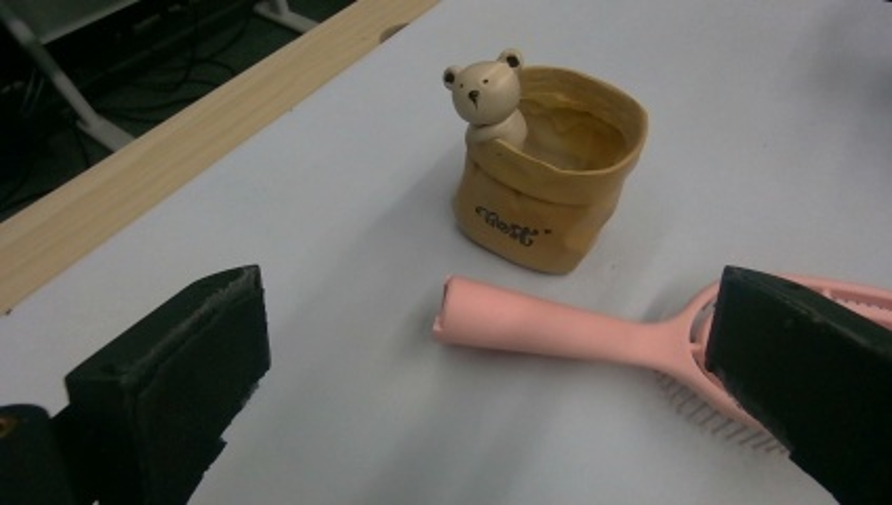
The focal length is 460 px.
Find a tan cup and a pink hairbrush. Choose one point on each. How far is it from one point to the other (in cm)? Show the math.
Tan cup: pixel (537, 196), depth ≈ 19.7 cm
Pink hairbrush: pixel (491, 318), depth ≈ 19.5 cm
Gap across the image ≈ 5.6 cm
Depth gap = 19.7 − 19.5 = 0.2 cm
Total distance = √(gap across the image² + depth gap²) = √(5.6² + 0.2²) = 5.6 cm
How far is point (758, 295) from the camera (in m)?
0.076
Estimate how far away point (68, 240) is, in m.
0.292
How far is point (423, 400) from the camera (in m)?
0.208
